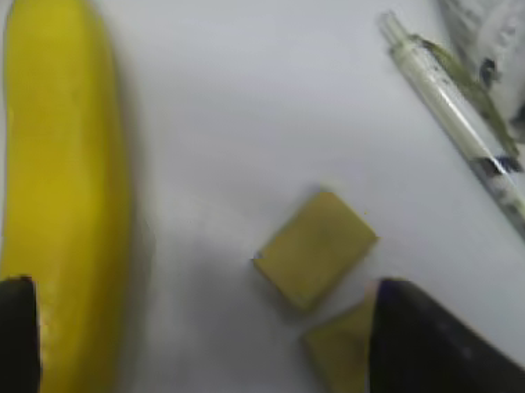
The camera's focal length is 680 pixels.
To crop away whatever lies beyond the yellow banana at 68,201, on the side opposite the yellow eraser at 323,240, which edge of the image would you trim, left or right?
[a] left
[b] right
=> [a]
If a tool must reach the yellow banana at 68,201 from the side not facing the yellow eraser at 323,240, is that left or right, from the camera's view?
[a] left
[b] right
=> [a]
